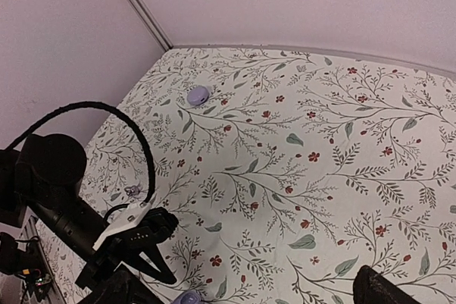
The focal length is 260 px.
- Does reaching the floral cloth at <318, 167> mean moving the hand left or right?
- Right
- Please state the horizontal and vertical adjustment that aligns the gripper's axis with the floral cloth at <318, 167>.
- 11.0 cm right, 7.7 cm down
